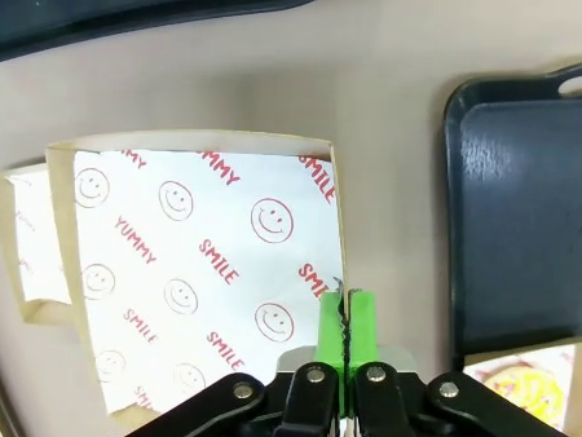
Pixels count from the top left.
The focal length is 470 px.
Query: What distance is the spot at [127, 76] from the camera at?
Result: That's 14.1 inches.
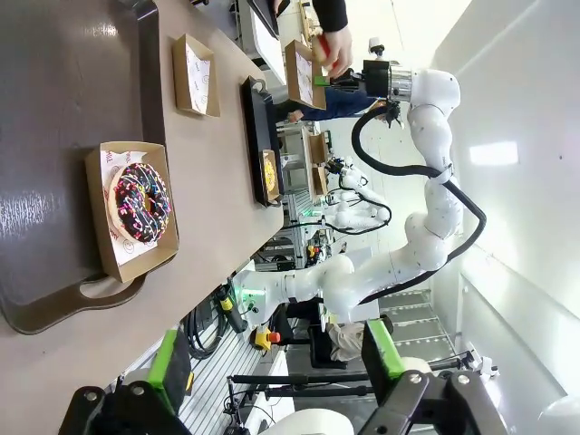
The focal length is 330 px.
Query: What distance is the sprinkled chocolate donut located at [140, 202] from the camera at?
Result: That's 13.4 inches.
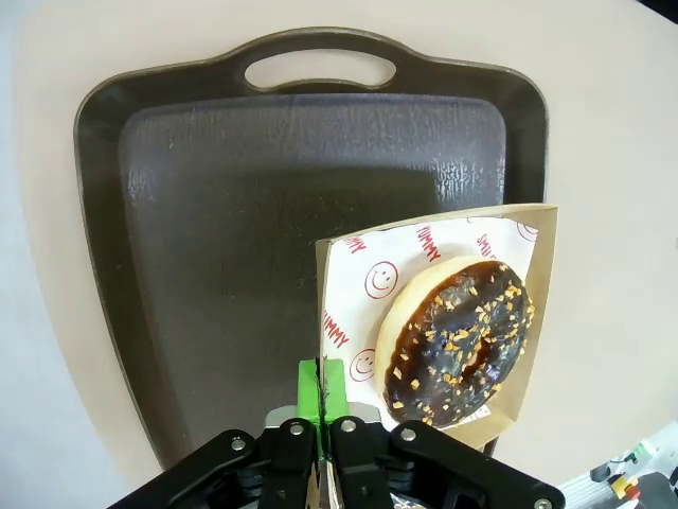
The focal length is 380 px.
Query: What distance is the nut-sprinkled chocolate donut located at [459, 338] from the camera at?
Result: That's 6.1 inches.
